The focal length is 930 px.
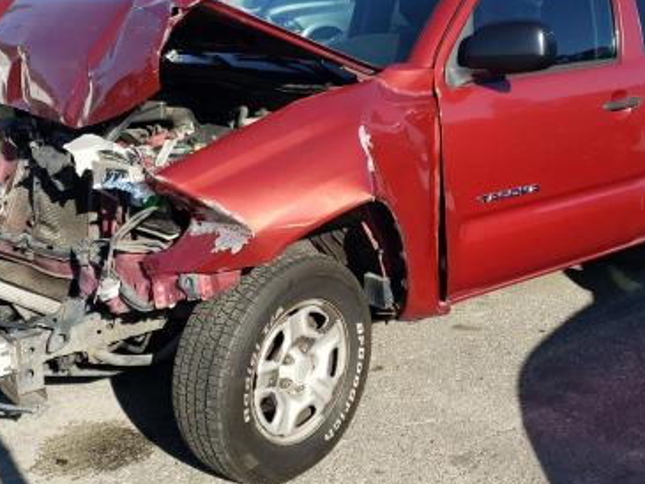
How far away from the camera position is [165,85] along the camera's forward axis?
13.6 feet

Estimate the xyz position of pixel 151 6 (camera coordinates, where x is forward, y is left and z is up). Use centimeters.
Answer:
(324, 60, 83)

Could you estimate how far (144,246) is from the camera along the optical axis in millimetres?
3200

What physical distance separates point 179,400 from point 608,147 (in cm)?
226

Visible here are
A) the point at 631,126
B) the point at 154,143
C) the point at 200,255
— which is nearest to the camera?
the point at 200,255

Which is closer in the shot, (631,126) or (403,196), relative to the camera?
(403,196)

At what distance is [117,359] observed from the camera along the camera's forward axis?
356 cm

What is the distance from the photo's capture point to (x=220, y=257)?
2.98 m

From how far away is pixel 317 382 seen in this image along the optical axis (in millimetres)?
3482

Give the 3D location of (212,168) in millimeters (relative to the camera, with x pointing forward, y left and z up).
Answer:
(3014, 354, 239)

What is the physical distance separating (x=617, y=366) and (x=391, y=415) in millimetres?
1172

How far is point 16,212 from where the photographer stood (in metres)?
4.01

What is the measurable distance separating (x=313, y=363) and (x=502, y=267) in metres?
1.00

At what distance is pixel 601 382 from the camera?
13.7ft

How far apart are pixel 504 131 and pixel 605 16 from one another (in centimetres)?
99

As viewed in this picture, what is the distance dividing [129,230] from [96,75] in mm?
576

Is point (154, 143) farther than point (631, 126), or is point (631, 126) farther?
point (631, 126)

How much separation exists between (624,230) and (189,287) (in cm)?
240

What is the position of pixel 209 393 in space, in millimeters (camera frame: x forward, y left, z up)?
(3109, 370, -494)

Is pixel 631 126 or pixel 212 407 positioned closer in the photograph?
pixel 212 407

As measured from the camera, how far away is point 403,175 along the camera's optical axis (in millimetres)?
3423

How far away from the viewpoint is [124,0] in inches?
134

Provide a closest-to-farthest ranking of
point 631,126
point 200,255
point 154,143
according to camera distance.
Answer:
1. point 200,255
2. point 154,143
3. point 631,126
